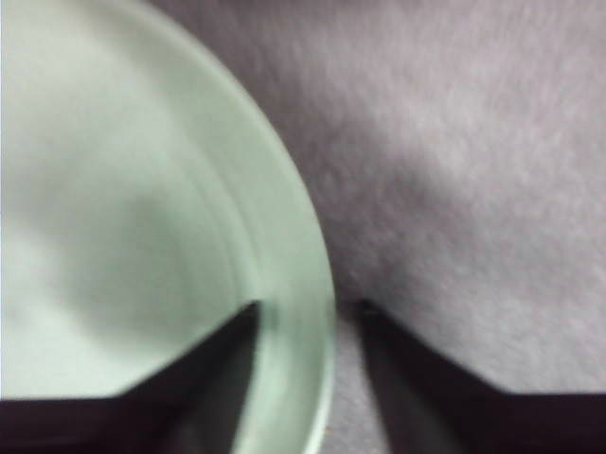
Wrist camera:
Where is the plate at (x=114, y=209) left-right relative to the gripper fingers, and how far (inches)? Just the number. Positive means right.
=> -2.5
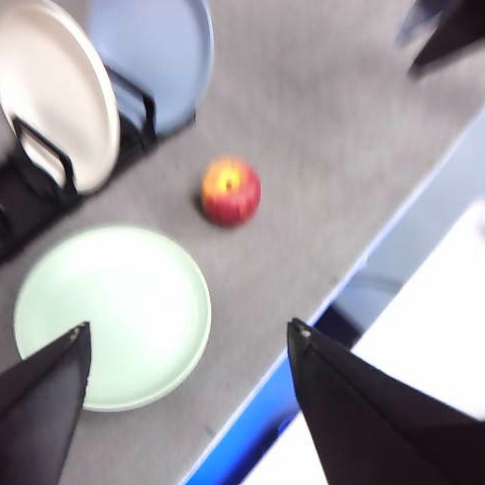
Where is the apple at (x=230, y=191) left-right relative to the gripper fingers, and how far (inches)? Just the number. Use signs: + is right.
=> 1.8
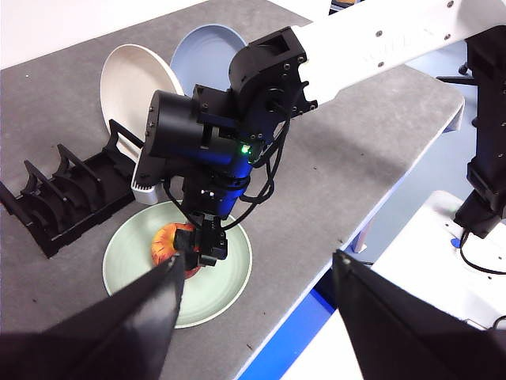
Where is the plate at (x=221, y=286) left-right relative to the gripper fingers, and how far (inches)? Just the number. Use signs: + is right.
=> -2.0
